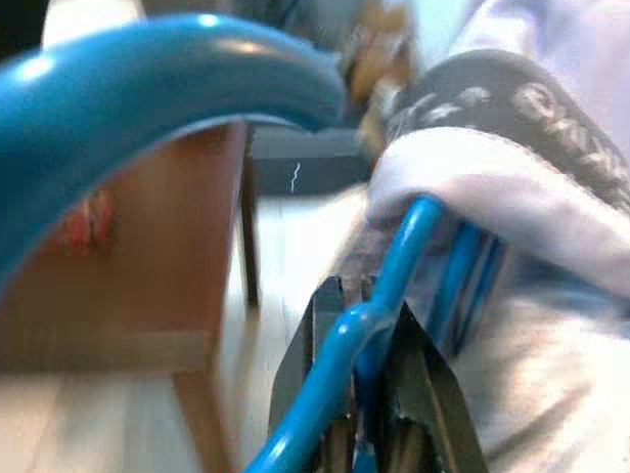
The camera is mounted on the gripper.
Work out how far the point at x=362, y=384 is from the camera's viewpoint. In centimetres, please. 7.4cm
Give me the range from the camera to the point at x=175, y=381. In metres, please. 0.335m
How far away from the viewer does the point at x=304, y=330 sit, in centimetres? 8.1cm
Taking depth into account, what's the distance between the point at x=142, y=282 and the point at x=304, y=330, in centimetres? 33.5cm
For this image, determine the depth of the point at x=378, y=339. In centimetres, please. 7.3cm
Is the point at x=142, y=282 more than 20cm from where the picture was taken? yes
